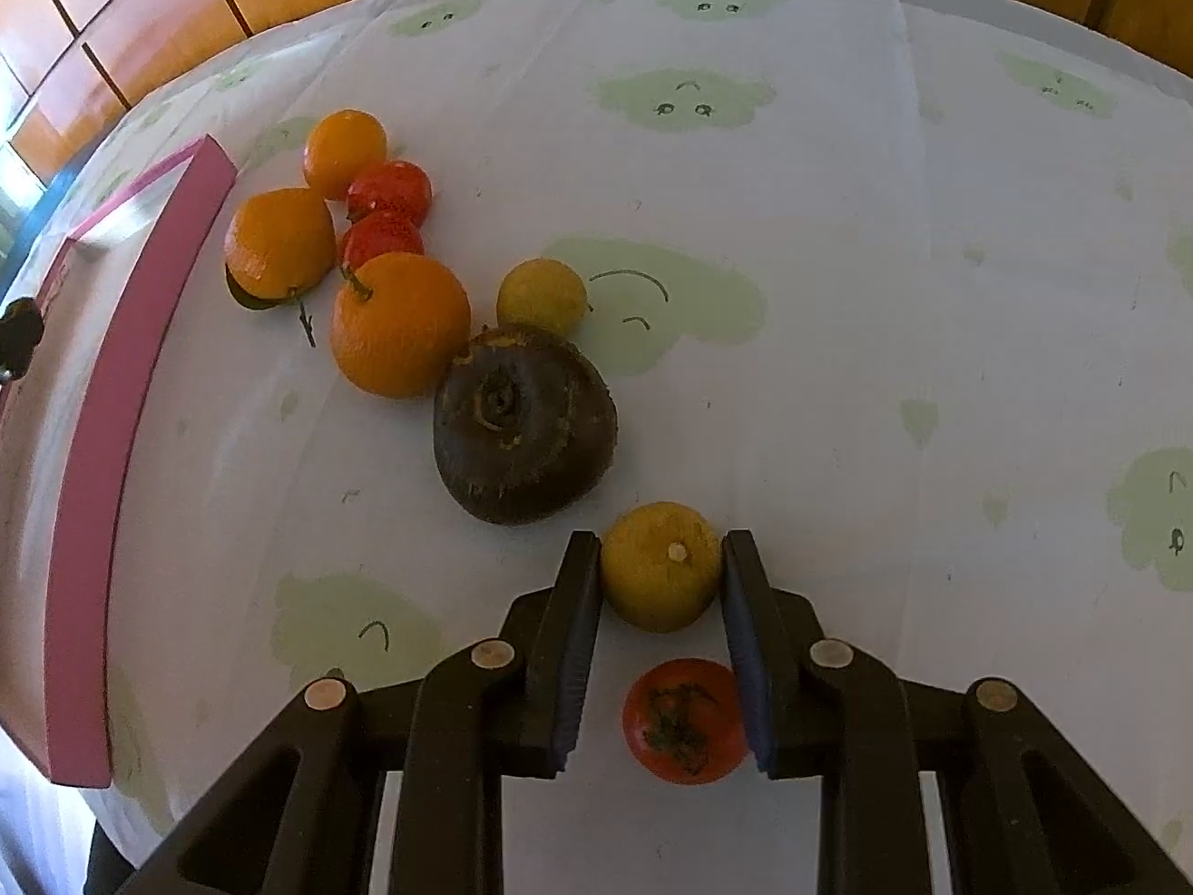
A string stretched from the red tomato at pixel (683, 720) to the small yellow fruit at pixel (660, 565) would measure 31 mm.
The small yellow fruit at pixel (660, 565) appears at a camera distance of 107 mm.
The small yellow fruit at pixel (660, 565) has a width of 24 mm.
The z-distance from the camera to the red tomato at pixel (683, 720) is 91 mm.
